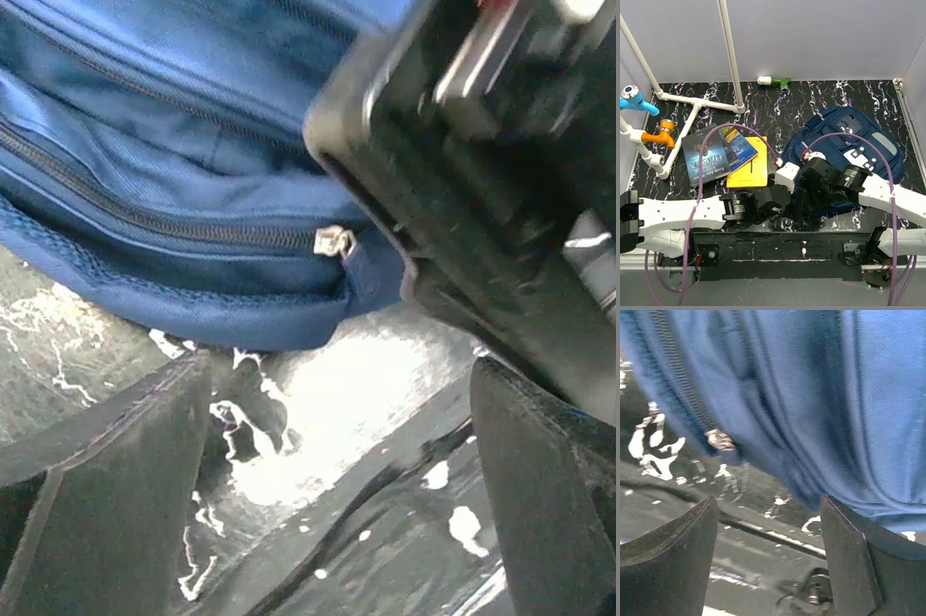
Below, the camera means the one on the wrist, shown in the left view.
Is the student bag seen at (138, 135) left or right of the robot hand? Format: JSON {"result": "left"}
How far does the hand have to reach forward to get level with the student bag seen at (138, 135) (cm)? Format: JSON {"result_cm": 8.9}
